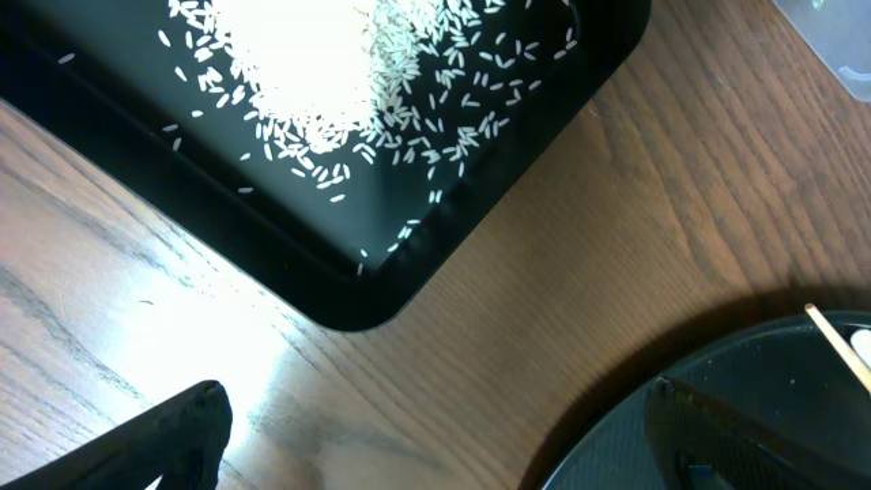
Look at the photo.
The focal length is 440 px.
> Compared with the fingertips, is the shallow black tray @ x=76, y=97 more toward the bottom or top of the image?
The shallow black tray @ x=76, y=97 is nearer the top of the image than the fingertips.
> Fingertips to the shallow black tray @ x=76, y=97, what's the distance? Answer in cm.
Approximately 18.6 centimetres.
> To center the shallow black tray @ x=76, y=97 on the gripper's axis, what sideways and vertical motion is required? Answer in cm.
It's 14.2 centimetres left and 4.9 centimetres up in the gripper's frame.
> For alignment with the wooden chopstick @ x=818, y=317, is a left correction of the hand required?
nope
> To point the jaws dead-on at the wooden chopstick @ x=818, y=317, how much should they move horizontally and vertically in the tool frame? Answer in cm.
The alignment correction needed for the wooden chopstick @ x=818, y=317 in the tool frame is 21.7 centimetres right and 7.4 centimetres down.
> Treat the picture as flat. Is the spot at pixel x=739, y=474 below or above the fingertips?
In the picture, the spot at pixel x=739, y=474 is below the fingertips.
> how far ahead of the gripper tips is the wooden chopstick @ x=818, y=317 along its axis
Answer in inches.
Around 5.3 inches forward.
